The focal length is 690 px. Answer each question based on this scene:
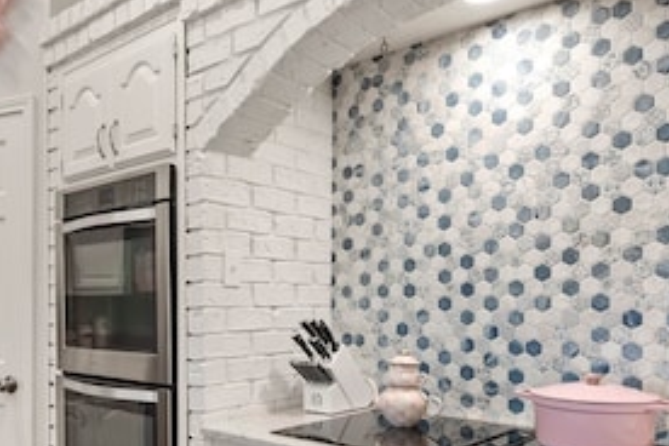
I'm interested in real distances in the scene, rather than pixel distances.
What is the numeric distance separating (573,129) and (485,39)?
41 centimetres

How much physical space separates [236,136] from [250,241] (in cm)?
33

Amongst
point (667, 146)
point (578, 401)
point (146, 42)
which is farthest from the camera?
point (146, 42)

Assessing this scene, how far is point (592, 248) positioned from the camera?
1.98 metres

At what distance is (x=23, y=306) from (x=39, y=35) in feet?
3.50

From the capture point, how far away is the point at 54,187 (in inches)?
100

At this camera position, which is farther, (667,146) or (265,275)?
(265,275)

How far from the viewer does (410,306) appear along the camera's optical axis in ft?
7.64

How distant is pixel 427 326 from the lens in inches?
89.7

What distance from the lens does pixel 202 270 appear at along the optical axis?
2029 millimetres

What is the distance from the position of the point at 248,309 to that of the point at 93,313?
60 cm

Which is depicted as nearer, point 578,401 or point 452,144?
point 578,401

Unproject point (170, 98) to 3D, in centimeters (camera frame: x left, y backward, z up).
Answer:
(51, -214, 37)

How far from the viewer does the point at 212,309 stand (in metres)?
2.03

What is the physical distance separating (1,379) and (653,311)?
2280mm

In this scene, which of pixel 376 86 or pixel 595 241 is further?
pixel 376 86

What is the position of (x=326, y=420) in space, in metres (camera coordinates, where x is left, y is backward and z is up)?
(0.03, -2.02, -0.59)

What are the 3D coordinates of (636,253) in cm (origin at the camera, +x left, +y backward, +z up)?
(-76, -191, -9)

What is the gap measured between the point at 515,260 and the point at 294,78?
0.82 m

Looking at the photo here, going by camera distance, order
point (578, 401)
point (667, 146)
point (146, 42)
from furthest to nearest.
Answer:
point (146, 42), point (667, 146), point (578, 401)

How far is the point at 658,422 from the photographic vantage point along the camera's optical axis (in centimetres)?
181

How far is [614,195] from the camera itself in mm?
1961

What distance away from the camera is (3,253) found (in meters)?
2.65
